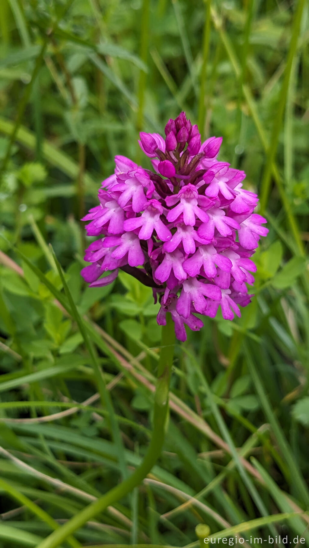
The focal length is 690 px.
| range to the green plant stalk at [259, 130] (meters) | 0.251 |
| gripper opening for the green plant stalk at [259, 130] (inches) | 0.1 |
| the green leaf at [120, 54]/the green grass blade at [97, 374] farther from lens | green leaf |
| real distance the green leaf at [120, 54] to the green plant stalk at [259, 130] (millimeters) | 59 |
